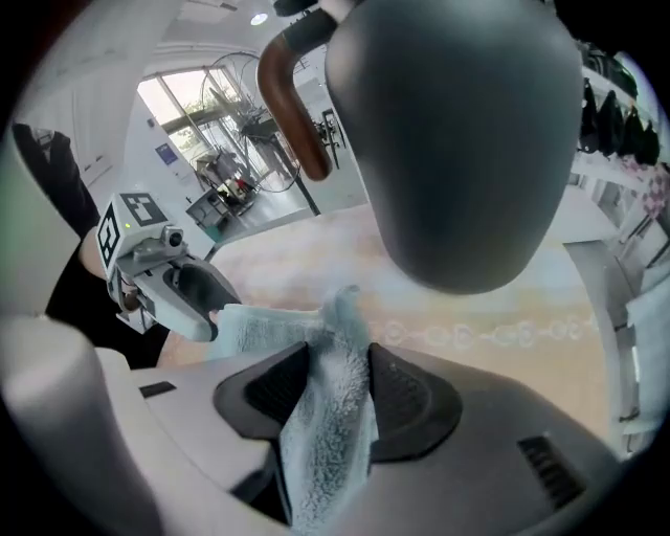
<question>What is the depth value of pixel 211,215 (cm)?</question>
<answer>Approximately 266.7 cm.</answer>
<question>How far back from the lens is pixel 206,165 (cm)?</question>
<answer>Roughly 230.8 cm.</answer>
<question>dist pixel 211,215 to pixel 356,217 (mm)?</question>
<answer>Approximately 3715 mm.</answer>
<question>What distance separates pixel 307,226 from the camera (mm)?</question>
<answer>Somewhere near 267 mm.</answer>
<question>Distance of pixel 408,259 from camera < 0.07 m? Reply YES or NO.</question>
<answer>NO</answer>
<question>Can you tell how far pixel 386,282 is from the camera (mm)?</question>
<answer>143 mm from the camera.</answer>
